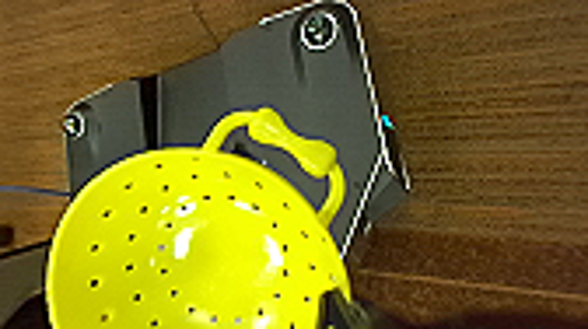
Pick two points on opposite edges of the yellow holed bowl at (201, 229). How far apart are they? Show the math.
Real size ≈ 12.4 cm
Endpoints: (61, 229), (323, 229)
Size in pixels = 323 - 61 = 262 px
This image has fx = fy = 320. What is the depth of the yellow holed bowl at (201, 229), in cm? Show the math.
Depth = focal length · real size / size in pixels = 320 · 12.4 / 262 = 15.1 cm
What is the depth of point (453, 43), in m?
0.64
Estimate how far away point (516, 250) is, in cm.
67.4
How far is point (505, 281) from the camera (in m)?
0.64
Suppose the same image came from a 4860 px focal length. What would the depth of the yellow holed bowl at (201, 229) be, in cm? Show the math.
Depth = focal length · real size / size in pixels = 4860 · 12.4 / 262 = 230.0 cm
